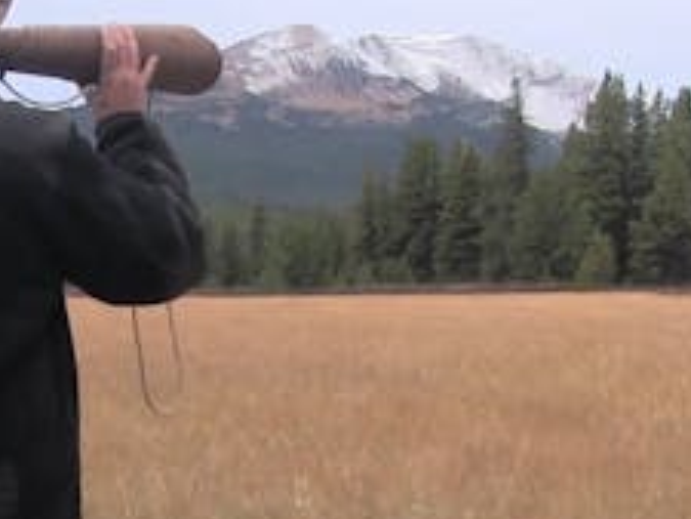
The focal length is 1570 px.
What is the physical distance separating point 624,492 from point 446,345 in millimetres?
16717

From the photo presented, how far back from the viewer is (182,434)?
13.6 m

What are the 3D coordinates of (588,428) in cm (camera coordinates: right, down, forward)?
(212, 149, 1401)

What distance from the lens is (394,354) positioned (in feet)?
80.4

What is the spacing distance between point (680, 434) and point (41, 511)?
1127 cm

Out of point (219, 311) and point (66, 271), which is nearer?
point (66, 271)

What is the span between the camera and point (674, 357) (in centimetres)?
2254

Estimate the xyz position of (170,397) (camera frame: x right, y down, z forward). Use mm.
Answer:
(-1930, 1523, 17207)

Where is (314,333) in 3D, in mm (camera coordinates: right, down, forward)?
(-647, 1525, 32540)

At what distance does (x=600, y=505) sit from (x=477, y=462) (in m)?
1.98

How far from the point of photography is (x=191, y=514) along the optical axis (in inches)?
378

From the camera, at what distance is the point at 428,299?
63.0 metres

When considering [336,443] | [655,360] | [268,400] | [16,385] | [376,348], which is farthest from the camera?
[376,348]

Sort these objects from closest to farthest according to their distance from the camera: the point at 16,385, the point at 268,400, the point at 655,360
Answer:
the point at 16,385
the point at 268,400
the point at 655,360

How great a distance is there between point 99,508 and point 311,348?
672 inches

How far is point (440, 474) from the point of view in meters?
11.2

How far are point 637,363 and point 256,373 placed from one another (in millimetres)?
5084

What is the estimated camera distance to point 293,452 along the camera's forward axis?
12.4 meters

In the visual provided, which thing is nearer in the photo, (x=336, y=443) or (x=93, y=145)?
(x=93, y=145)

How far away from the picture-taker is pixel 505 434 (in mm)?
13364

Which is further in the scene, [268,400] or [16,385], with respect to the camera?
[268,400]

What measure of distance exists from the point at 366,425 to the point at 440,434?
0.98 m

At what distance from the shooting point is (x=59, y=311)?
2867mm
